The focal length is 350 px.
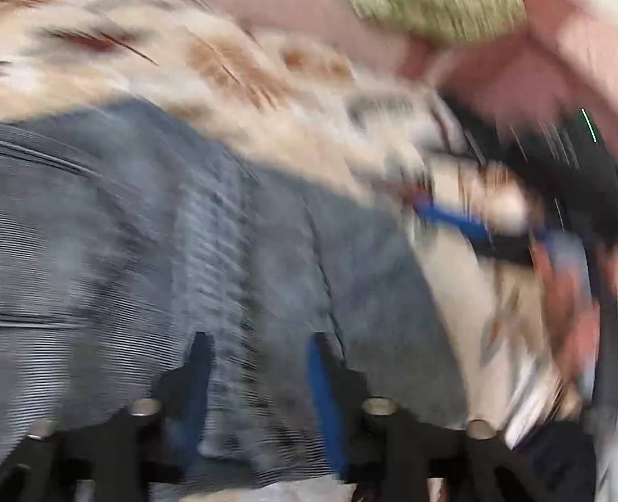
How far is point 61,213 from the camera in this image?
14.3 cm

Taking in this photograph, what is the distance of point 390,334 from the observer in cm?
21.4

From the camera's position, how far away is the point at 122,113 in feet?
0.666

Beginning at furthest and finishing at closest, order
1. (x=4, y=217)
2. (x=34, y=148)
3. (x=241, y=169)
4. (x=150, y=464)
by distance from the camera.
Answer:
(x=241, y=169), (x=34, y=148), (x=4, y=217), (x=150, y=464)

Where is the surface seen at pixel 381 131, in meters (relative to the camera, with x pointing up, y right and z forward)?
(0.155, 0.098, 0.428)

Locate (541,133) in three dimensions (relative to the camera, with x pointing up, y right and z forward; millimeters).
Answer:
(69, 142, 164)

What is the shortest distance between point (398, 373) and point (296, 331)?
0.229 ft

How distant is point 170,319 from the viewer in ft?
0.497

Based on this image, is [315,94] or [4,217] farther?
[315,94]

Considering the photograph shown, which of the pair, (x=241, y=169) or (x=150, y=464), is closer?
(x=150, y=464)

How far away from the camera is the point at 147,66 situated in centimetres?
27.9

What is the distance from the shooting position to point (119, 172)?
181 millimetres

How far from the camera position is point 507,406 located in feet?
0.857

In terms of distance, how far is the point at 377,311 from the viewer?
0.221 meters

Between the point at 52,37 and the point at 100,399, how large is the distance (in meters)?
0.372

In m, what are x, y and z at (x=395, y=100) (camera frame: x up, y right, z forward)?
(0.253, 0.154, 0.538)

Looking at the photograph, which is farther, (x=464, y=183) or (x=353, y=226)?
(x=464, y=183)

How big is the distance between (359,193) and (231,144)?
0.414ft

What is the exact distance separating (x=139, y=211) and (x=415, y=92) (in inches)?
26.30

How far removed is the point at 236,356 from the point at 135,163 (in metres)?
0.134

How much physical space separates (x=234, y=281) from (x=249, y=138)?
154 millimetres

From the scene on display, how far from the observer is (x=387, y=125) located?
17.75 inches

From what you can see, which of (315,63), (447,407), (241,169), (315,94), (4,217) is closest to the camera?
(4,217)
